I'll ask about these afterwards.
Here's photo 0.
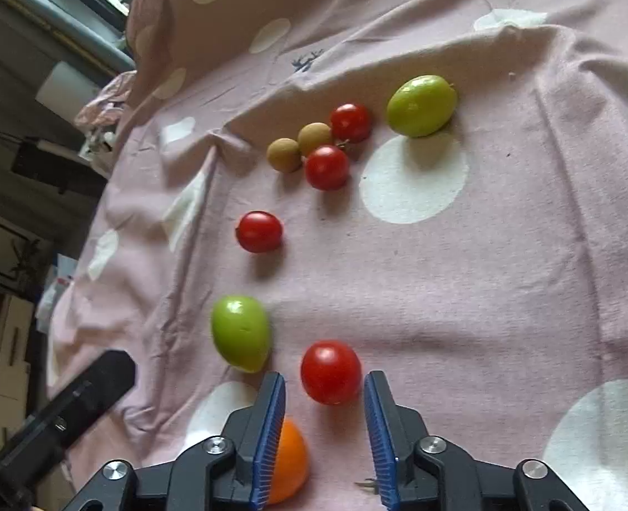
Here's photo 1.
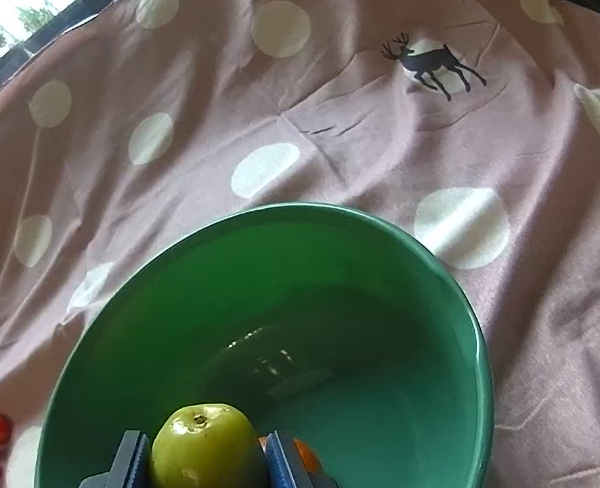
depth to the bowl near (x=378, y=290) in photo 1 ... 21 centimeters
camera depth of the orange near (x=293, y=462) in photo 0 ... 14 centimeters
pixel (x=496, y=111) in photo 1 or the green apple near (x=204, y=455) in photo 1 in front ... the green apple near (x=204, y=455) in photo 1
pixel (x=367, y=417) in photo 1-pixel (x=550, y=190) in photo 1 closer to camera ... pixel (x=367, y=417) in photo 1
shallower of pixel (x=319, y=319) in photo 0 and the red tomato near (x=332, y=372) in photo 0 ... the red tomato near (x=332, y=372) in photo 0
